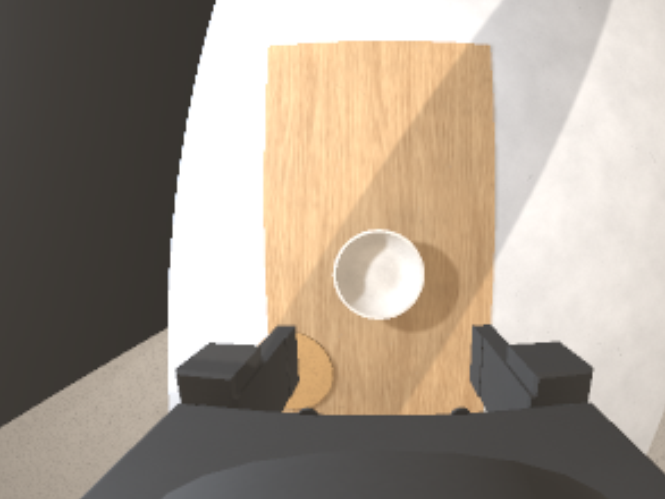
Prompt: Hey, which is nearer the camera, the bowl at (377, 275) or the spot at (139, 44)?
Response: The bowl at (377, 275)

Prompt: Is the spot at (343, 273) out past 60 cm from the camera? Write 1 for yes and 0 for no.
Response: 0

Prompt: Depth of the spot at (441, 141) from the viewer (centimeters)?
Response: Roughly 40 cm

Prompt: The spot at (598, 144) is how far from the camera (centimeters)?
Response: Roughly 38 cm

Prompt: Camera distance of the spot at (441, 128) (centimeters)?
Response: Roughly 40 cm

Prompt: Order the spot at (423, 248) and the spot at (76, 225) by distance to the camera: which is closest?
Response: The spot at (423, 248)

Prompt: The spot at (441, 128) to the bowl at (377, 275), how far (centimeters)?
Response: Roughly 17 cm

